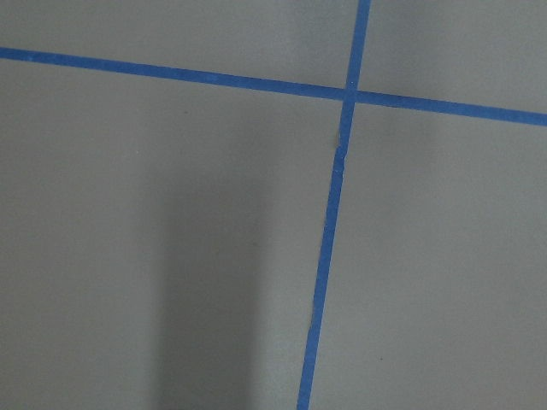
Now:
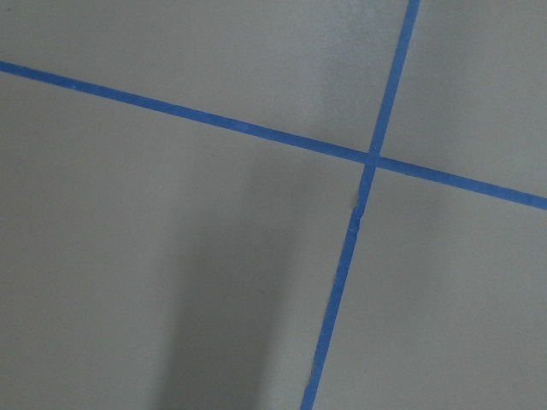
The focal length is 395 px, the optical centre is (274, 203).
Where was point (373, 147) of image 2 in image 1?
[350, 82]
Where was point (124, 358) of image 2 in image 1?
[127, 325]
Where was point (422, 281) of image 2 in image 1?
[413, 213]
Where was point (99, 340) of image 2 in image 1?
[100, 311]
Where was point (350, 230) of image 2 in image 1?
[335, 170]
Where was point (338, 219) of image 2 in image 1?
[321, 161]
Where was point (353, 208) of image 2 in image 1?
[336, 148]
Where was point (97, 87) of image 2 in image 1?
[54, 55]
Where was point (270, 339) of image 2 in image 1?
[268, 288]
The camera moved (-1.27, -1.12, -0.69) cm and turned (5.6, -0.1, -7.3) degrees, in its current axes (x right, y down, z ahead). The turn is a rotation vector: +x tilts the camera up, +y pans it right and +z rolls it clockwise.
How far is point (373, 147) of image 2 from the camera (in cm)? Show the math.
In image 1: (350, 82)
Lens distortion: small
Without the rotation = (350, 82) rotated by (-5.6, 0.1, 7.3) degrees = (361, 133)
Disparity in y = 133 - 147 = -14 px
Pixels from centre = 133 - 203 = -70 px
Depth = (focal length * move down - pixels from centre * move ahead) / disparity = (395 * (-1.12) - (-70) * (-0.69)) / (-14) = (-442.4 - 48.3) / (-14) = -490.7 / (-14) = 35.0 cm
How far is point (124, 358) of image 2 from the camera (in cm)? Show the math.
In image 1: (127, 325)
Lens distortion: small
Without the rotation = (127, 325) rotated by (-5.6, 0.1, 7.3) degrees = (106, 348)
Disparity in x = 106 - 124 = -18 px
Pixels from centre = 106 - 274 = -168 px
Depth = (focal length * move right - pixels from centre * move ahead) / disparity = (395 * (-1.27) - (-168) * (-0.69)) / (-18) = (-501.65 - 115.92) / (-18) = -617.57 / (-18) = 34.3 cm
